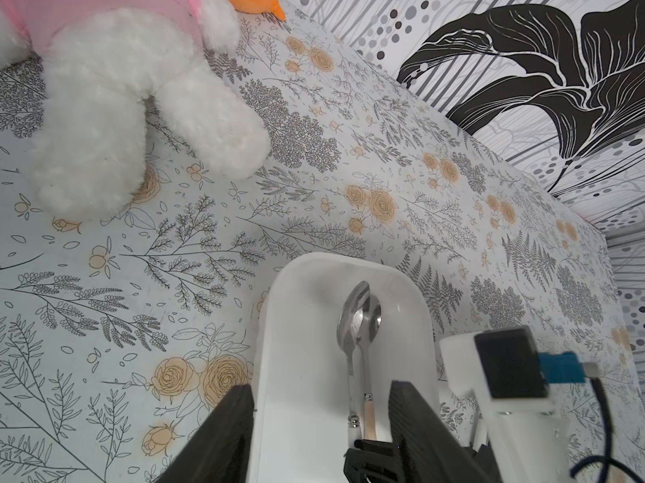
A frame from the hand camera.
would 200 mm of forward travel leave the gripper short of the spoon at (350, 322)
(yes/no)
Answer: no
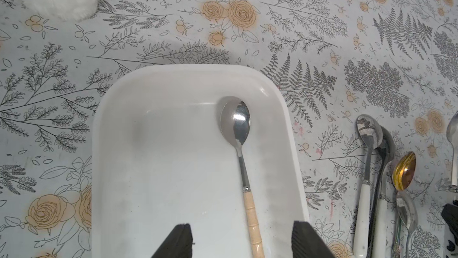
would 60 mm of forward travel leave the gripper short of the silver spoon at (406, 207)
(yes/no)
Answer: yes
